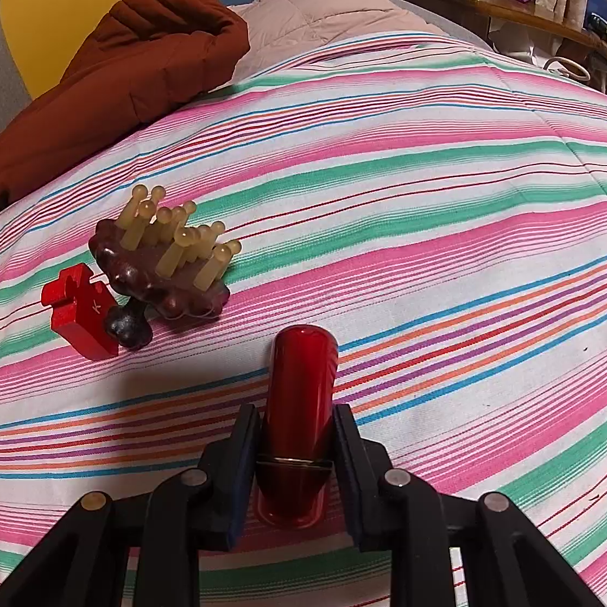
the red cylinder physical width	23 mm.
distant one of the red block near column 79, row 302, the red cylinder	The red block.
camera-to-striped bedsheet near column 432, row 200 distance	160 mm.
